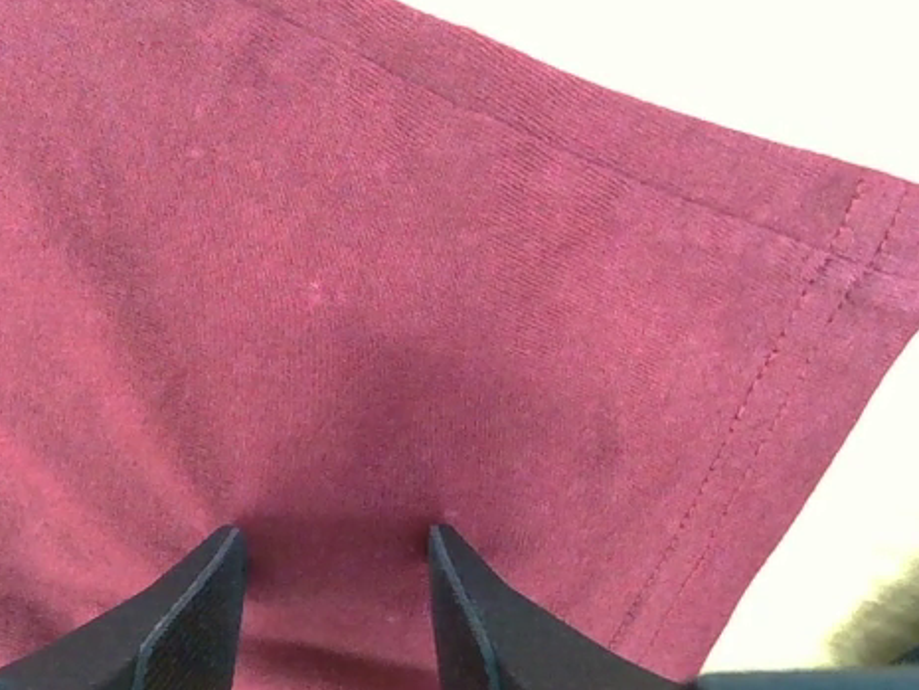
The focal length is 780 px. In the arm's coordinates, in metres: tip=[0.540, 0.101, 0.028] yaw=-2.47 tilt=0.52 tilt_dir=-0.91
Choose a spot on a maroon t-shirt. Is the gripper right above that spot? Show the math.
Maroon t-shirt: at (131, 258)
Where the gripper would land: (335, 532)
Error right in the image ≈ -0.032 m
Error up in the image ≈ 0.054 m
Image right, in the arm's axes = (cos(yaw), sin(yaw)) = (cos(-2.47), sin(-2.47)) = (-0.783, -0.622)
Image up, in the arm's axes = (-sin(yaw), cos(yaw)) = (0.622, -0.783)
Move = error right * image right + error up * image up = -0.032 * (-0.783, -0.622) + 0.054 * (0.622, -0.783) = (0.059, -0.022) m
New position = tip + move = (0.540, 0.101) + (0.059, -0.022) = (0.599, 0.079) m
Distance to move = sqrt(0.059^2 + (-0.022)^2) = 0.063 m
Lined up (within 0.02 m)? 0.063 >= 0.02, so no
